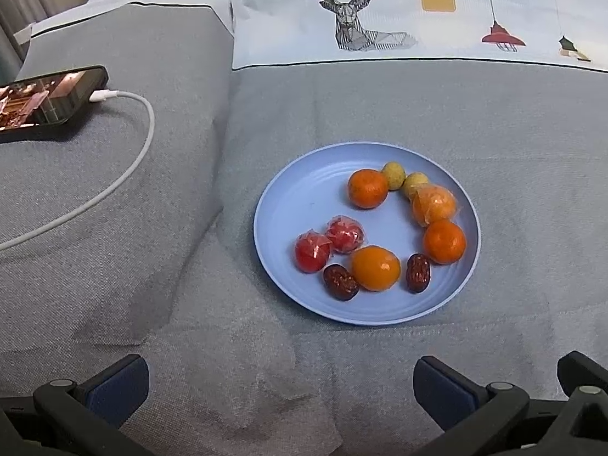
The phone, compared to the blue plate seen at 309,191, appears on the left side in the image.
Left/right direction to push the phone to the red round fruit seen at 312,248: right.
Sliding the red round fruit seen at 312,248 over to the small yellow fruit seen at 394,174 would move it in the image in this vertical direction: up.
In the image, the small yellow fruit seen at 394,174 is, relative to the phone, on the right.
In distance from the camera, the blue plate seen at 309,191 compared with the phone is farther.
